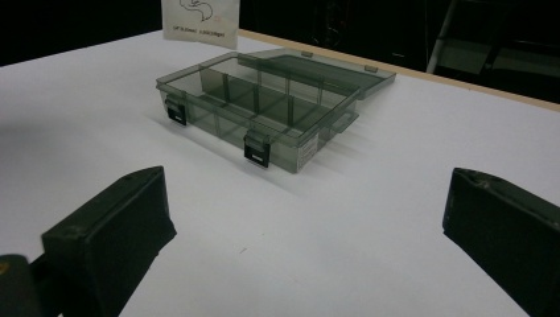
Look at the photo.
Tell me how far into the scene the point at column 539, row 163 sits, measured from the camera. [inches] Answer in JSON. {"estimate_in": 11.0}
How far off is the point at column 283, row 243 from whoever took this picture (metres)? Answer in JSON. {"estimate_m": 0.206}
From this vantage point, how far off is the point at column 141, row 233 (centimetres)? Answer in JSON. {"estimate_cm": 7.4}
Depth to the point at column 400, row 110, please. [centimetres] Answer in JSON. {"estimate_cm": 35.8}
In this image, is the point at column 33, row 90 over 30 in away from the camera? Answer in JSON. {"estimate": false}
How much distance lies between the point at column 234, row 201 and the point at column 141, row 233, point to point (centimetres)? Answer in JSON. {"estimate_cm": 16.4}
